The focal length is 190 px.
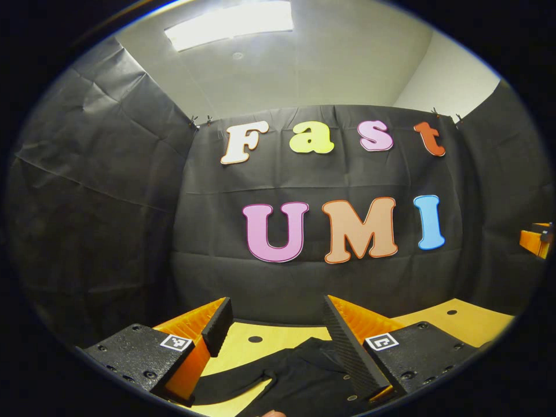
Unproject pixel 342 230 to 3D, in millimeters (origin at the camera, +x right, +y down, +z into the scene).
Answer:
(266, 101, 718)

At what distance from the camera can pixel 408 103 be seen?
1.496 metres

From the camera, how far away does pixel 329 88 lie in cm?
182.0

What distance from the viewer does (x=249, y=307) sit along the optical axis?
2.339 ft

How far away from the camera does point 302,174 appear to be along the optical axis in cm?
84.8

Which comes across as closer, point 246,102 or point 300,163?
point 300,163

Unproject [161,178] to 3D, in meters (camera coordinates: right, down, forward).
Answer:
(-0.602, -0.180, 0.799)

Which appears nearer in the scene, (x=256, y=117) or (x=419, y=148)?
(x=419, y=148)

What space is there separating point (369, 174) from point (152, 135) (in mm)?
1071

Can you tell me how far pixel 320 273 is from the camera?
698 mm

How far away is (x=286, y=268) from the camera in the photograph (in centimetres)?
73.2

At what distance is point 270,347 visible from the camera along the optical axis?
46.9cm

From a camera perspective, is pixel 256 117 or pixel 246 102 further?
pixel 246 102

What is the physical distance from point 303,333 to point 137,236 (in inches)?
32.66

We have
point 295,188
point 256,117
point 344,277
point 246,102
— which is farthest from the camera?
point 246,102

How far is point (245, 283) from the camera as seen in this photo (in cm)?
74.8

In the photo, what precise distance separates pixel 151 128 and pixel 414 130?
143.4 centimetres

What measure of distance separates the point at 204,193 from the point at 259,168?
34.5 cm

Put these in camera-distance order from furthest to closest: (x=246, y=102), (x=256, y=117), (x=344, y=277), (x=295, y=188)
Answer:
(x=246, y=102) → (x=256, y=117) → (x=295, y=188) → (x=344, y=277)

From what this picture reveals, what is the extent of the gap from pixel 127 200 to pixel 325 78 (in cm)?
240.0

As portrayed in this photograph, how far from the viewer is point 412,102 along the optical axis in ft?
4.601

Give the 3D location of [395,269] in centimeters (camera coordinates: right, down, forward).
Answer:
(50.4, 29.6, 63.1)

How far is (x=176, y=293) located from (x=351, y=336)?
3.419 feet
